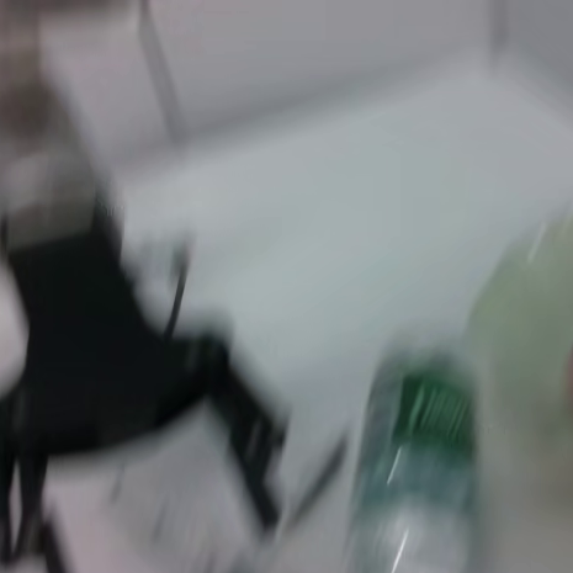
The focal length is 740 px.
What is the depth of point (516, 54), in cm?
75.8
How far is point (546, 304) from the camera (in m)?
0.460
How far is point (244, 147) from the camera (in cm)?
80.7
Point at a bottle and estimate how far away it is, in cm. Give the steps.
Pixel: (417, 493)
Edge pixels: (355, 471), (477, 471)
Size in the image = 477 - 355 = 122 px
Physical size ≈ 6.0 cm
Depth = focal length · physical size / size in the image = 740 · 6.0 / 122 = 36.4 cm
